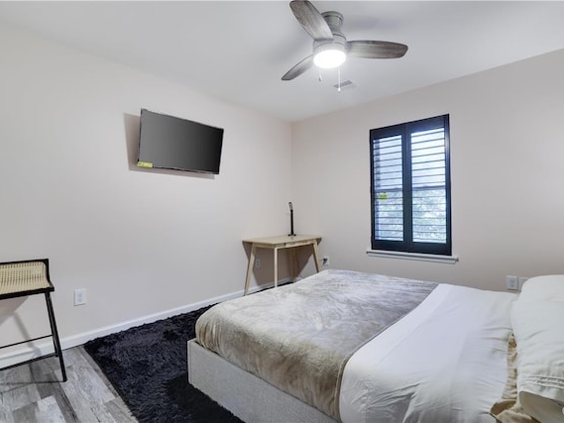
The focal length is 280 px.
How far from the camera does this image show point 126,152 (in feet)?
8.38

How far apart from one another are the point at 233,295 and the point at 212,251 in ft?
2.06

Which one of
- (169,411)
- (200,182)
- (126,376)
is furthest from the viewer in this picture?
(200,182)

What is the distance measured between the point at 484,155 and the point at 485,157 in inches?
0.8

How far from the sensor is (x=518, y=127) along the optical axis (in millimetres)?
2534

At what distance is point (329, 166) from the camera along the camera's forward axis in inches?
150

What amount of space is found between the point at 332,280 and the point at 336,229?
1.62 m

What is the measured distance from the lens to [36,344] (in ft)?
6.81

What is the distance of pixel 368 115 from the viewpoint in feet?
11.3

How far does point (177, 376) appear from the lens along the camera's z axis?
5.89ft

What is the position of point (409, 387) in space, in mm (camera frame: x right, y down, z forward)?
(403, 556, 898)

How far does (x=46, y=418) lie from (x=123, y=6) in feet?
7.94

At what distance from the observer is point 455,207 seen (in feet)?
9.41

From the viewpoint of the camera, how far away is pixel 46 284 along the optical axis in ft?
5.94

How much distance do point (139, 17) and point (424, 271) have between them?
11.1ft

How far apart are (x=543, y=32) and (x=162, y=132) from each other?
3.17 m

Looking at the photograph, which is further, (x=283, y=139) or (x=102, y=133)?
(x=283, y=139)

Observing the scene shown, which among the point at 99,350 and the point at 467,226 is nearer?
the point at 99,350

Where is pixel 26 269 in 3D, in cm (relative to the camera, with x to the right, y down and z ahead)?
(-174, 40, 192)

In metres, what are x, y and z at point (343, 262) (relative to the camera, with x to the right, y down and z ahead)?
(0.79, 0.65, 3.67)

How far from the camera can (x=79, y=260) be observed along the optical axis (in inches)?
90.5

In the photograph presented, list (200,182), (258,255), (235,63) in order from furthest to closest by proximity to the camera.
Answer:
(258,255) → (200,182) → (235,63)
